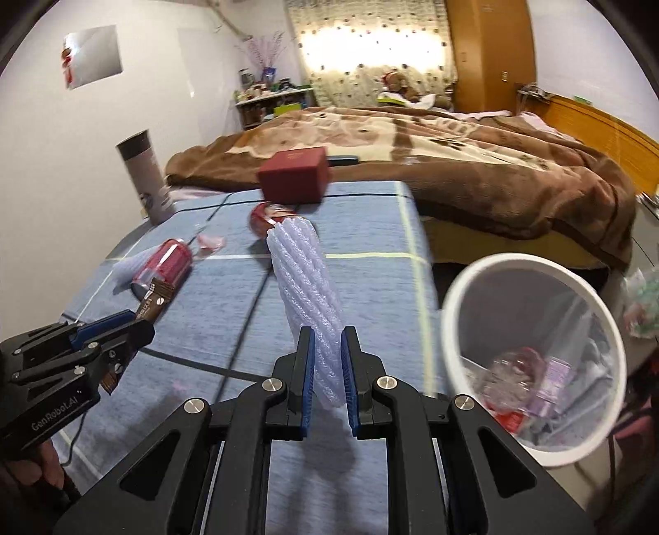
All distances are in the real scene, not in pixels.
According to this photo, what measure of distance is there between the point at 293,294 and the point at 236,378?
0.346 ft

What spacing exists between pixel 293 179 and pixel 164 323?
0.882 ft

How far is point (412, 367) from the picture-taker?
175 millimetres

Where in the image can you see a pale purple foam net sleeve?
[307,284]

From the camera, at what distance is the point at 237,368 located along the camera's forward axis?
0.640 feet

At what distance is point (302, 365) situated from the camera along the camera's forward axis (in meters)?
0.088

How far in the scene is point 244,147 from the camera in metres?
0.833

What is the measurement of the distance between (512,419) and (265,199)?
1.502 ft

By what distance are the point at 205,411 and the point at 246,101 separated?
254.5 centimetres

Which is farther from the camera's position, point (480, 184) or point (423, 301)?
point (480, 184)

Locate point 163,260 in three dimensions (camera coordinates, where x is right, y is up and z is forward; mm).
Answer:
(-188, 16, 258)

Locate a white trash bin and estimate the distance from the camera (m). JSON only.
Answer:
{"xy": [457, 296], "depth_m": 0.212}

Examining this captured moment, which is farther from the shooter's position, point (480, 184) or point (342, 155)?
point (342, 155)

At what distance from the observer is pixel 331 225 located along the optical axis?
33.4 centimetres

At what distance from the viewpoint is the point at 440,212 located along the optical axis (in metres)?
0.551

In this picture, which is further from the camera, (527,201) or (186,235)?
(527,201)

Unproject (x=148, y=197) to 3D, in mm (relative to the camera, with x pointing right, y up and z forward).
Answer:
(-353, 154, 406)

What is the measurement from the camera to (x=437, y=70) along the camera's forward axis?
165.8 cm

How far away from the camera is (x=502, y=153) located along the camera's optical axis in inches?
26.75
